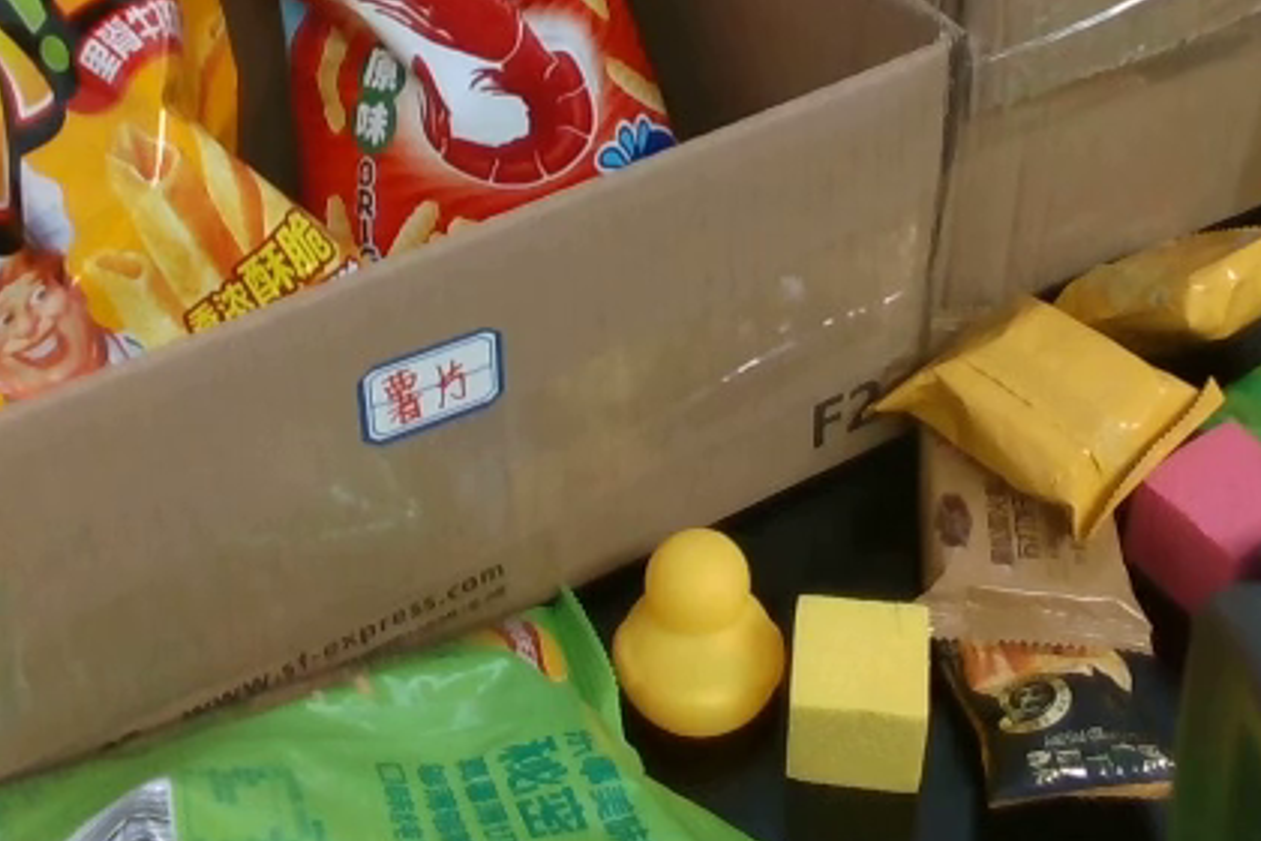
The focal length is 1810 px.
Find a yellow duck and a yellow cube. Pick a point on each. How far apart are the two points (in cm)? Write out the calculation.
Yellow duck: at (698, 650), depth ≈ 50.5 cm
Yellow cube: at (857, 683), depth ≈ 48.3 cm
Gap across the image ≈ 4.1 cm
Depth gap = 50.5 - 48.3 = 2.2 cm
Straight-line distance = √(gap across the image² + depth gap²) = √(4.1² + 2.2²) = 4.7 cm
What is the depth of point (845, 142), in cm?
49.3
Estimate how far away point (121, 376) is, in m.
0.40
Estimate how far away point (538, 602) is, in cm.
52.7
